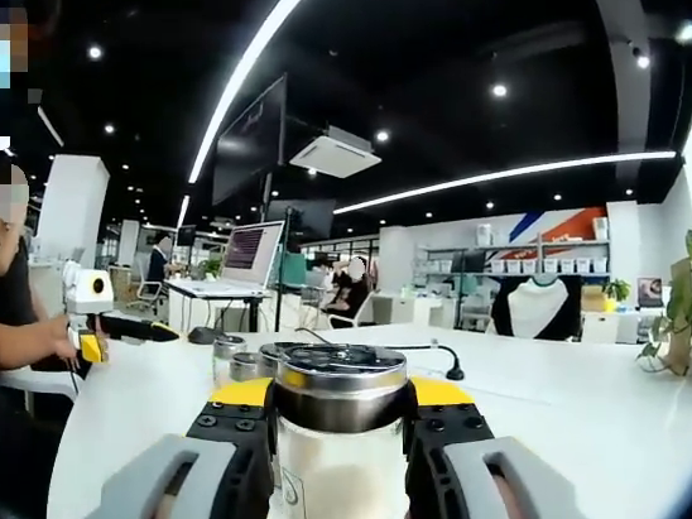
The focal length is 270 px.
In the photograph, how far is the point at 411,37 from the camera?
1691 millimetres

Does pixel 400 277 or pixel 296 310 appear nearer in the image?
pixel 296 310

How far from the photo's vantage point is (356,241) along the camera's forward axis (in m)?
6.124

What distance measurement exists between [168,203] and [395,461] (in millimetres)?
7044

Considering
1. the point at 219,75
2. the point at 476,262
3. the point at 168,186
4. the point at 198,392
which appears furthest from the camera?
the point at 168,186

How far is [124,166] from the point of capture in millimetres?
3773

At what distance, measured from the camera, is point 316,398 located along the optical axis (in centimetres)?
8.0

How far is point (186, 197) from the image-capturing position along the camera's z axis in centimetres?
541.8

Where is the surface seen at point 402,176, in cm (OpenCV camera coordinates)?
(98.3, -145.6, 443.9)

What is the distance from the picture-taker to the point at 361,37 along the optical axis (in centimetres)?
176.7

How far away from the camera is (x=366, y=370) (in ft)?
0.291

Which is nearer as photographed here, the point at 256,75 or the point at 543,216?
the point at 256,75

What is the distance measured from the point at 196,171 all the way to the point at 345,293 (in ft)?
10.912

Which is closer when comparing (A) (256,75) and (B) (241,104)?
(A) (256,75)

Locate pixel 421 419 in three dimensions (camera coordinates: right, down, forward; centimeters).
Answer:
(2.3, 5.0, 6.9)

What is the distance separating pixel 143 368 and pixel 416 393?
437mm

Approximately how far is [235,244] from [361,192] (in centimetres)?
445.1

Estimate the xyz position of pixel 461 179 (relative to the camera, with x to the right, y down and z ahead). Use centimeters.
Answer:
(174.1, -119.8, 363.1)

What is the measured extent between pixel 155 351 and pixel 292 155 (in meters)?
3.400

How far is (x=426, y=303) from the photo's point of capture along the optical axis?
355.4 cm

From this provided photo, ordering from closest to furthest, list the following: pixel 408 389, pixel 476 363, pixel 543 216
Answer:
pixel 408 389 < pixel 476 363 < pixel 543 216

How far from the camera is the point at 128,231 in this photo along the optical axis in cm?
484.7

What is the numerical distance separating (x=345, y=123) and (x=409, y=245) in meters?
3.495
